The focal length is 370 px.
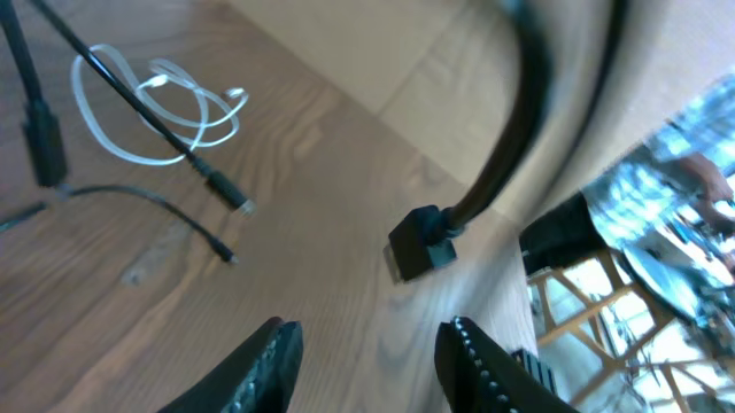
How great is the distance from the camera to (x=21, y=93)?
0.33m

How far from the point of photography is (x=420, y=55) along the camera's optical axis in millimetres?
672

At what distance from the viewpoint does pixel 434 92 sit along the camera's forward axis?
0.70 metres

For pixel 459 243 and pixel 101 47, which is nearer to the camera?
pixel 101 47

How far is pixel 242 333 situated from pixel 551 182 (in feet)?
2.17

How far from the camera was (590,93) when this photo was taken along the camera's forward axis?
641 mm

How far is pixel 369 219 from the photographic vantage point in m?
0.53

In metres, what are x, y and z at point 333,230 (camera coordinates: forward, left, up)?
(0.466, 0.046, -0.029)

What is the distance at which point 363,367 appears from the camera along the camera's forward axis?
365 mm

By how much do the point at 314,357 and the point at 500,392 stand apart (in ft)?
1.00

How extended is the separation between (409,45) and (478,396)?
68.0cm

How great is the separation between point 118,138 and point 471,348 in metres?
0.41

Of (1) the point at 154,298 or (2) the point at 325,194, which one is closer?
(1) the point at 154,298

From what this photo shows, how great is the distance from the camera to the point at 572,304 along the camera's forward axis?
2.00m

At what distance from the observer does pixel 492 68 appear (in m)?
0.66

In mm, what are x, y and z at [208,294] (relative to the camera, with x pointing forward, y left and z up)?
(319, 139, -75)

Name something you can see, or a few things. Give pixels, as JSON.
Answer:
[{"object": "white cable", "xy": [161, 84]}, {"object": "black cables", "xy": [137, 108]}]
